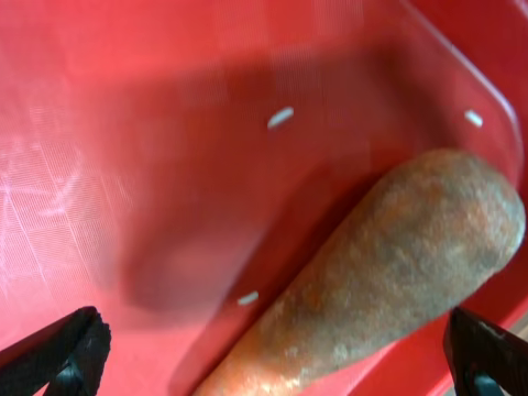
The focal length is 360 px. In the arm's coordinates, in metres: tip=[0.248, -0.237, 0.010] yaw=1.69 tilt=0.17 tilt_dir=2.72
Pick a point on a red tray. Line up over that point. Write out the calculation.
Red tray: at (164, 135)
Spot straight below the gripper: (272, 318)
Error right in the image: about -0.028 m
Error up in the image: about 0.048 m
Image right, in the arm's axes = (cos(yaw), sin(yaw)) = (cos(1.69), sin(1.69)) = (-0.119, 0.993)
Image up, in the arm's axes = (-sin(yaw), cos(yaw)) = (-0.993, -0.119)
Move = error right * image right + error up * image up = -0.028 * (-0.119, 0.993) + 0.048 * (-0.993, -0.119) = (-0.044, -0.034) m
Goal = tip + move = (0.248, -0.237) + (-0.044, -0.034) = (0.204, -0.271) m
Length of the move = sqrt((-0.044)^2 + (-0.034)^2) = 0.056 m
Lined up before the move (within 0.02 m)? 0.056 >= 0.02, so no
